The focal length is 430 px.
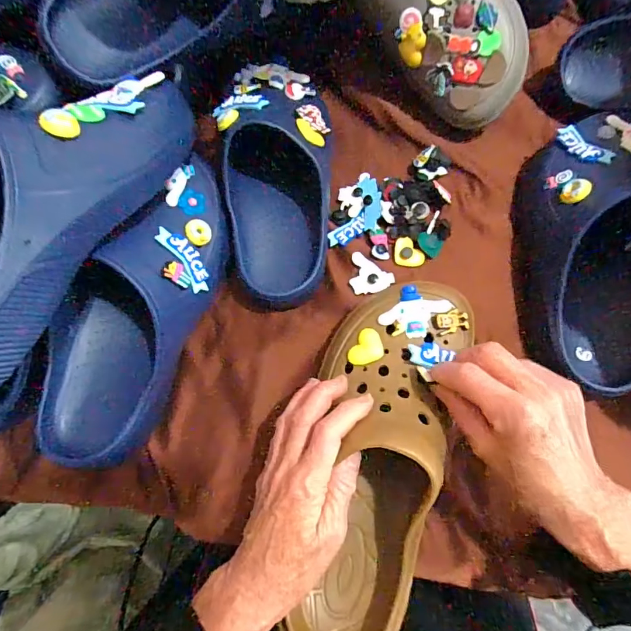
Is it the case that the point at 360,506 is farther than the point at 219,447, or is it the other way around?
the point at 219,447

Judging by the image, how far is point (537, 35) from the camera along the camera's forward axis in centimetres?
50.1

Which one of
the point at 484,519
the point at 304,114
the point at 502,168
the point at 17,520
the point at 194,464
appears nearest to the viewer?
the point at 484,519

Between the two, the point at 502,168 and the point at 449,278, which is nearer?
the point at 449,278

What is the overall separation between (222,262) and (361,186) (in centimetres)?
16.5

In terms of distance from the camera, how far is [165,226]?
0.379 meters

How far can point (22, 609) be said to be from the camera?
729mm

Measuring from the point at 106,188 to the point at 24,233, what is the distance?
0.068 meters

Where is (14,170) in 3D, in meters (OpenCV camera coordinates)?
(-0.191, -0.092, 0.274)

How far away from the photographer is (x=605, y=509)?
0.258 metres

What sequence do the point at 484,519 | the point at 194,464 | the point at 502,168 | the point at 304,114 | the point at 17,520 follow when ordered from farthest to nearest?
the point at 17,520, the point at 502,168, the point at 304,114, the point at 194,464, the point at 484,519

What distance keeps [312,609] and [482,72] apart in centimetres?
50.0

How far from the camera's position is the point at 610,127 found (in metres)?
0.407

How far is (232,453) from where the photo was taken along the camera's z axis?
385 mm

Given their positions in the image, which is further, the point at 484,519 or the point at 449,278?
the point at 449,278

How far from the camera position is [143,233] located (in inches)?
14.35

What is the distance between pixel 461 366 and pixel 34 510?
0.833 m

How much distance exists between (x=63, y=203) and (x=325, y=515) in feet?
0.915

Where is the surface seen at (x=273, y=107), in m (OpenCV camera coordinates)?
(-0.041, -0.200, 0.415)

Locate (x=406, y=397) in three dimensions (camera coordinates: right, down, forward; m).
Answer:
(0.068, 0.061, 0.322)

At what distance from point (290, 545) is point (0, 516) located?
724 mm

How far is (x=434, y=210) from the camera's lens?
0.440 meters

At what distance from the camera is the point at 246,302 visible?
418 mm
